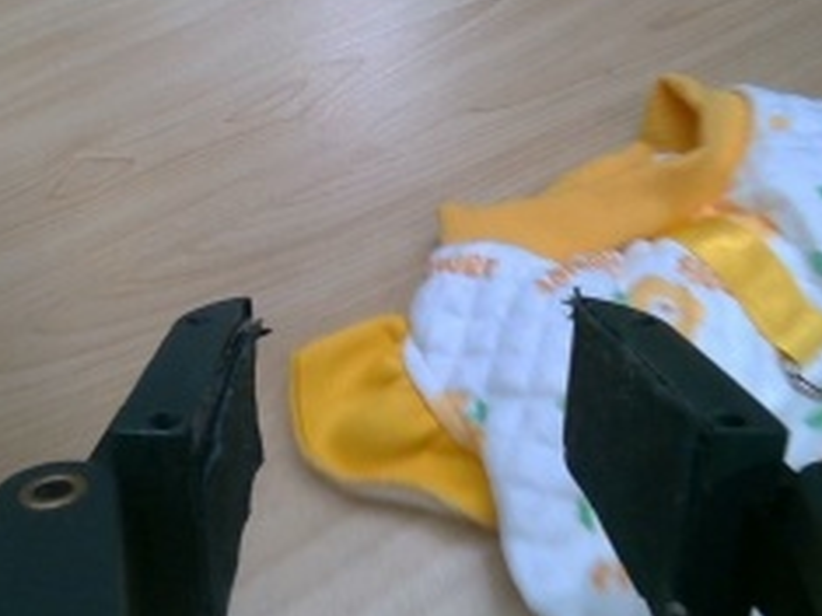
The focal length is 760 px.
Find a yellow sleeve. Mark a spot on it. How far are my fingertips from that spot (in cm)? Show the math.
Where the fingertips would meet: at (400, 365), depth ≈ 11.4 cm
Yellow sleeve: at (365, 411), depth ≈ 19.8 cm
Forward = object depth - fingertip depth = 19.8 - 11.4 = 8.4 cm
Right of the fingertips ≈ -0.2 cm
Down from the fingertips ≈ 1.7 cm
Total distance = √(forward² + right² + down²) = √(8.4² + (-0.2)² + 1.7²) = 8.6 cm
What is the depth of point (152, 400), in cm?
7.8
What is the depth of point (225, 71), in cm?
29.7
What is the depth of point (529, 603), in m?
0.168
